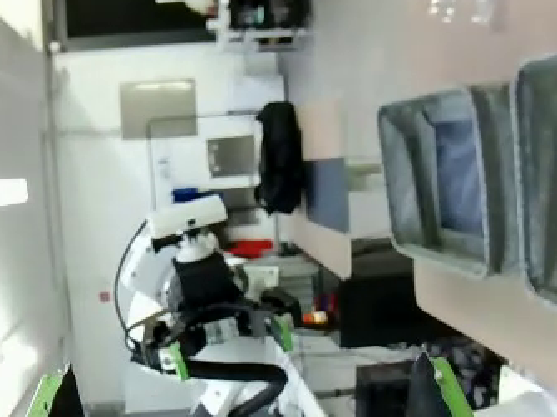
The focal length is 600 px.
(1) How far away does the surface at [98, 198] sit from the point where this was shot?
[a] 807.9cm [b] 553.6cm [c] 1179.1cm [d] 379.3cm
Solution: [b]
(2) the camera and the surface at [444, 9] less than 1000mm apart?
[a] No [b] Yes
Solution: [b]
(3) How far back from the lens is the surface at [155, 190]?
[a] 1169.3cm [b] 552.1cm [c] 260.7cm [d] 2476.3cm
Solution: [b]
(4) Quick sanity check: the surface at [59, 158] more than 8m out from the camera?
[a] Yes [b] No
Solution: [b]
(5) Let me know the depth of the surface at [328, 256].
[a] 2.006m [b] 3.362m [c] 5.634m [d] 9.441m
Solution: [a]
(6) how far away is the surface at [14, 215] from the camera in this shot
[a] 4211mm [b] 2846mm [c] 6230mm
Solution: [a]
